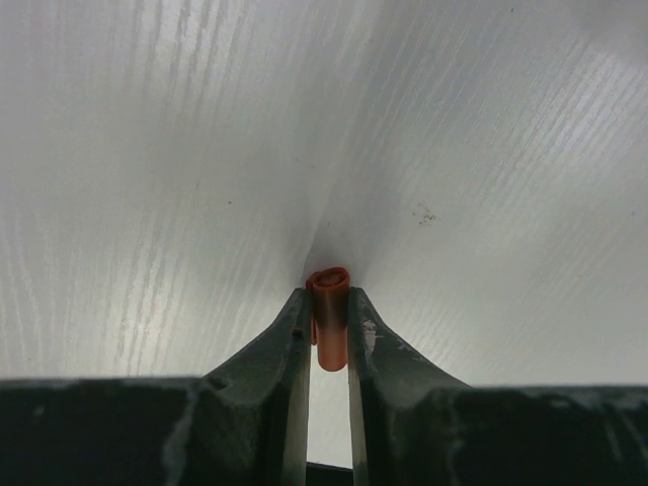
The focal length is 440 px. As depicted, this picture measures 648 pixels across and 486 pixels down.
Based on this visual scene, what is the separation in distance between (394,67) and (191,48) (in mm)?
50

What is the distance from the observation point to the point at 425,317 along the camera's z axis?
160 mm

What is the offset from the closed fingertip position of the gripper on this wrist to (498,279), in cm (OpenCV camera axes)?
(5.9, -0.6, 0.1)

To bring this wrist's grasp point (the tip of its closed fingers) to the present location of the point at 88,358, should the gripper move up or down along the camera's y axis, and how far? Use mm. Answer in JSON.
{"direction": "down", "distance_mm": 25}

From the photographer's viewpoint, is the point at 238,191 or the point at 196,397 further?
the point at 238,191

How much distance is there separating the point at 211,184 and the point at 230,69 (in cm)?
3.3

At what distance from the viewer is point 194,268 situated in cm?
14.5

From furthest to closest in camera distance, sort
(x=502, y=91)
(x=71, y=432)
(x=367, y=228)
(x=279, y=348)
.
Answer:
(x=367, y=228) > (x=502, y=91) > (x=279, y=348) > (x=71, y=432)

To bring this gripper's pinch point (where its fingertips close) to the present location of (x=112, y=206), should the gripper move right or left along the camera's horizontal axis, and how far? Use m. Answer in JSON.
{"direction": "left", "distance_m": 0.065}

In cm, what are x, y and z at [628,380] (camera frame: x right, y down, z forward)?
(13.1, 5.9, 18.3)

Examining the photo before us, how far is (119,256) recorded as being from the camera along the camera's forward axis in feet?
0.47

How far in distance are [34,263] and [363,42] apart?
123 mm

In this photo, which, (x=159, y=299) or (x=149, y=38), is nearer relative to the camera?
(x=149, y=38)

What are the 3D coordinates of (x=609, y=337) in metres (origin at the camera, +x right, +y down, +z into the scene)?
(0.112, 0.037, 0.168)

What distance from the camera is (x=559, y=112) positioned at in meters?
0.12

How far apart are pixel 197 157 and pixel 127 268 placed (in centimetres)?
4.9

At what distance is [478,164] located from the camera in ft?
0.41

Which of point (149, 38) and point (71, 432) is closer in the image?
point (71, 432)

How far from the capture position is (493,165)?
0.414 feet

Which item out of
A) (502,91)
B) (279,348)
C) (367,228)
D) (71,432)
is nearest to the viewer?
(71,432)

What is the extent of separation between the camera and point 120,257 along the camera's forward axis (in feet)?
0.47

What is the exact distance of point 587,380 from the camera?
18.2 cm

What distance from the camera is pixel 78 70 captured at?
11.0cm

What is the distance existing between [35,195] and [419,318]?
130 mm

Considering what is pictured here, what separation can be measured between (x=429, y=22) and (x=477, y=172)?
44 millimetres

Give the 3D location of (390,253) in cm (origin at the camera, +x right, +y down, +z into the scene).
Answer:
(2.2, 0.4, 14.3)

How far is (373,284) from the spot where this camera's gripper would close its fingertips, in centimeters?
1.6
